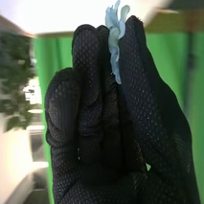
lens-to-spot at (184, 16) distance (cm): 23
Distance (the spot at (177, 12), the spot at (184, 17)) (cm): 3
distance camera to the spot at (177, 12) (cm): 21
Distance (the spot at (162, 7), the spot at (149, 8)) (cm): 2
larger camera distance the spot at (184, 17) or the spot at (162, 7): spot at (184, 17)
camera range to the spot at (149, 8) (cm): 20
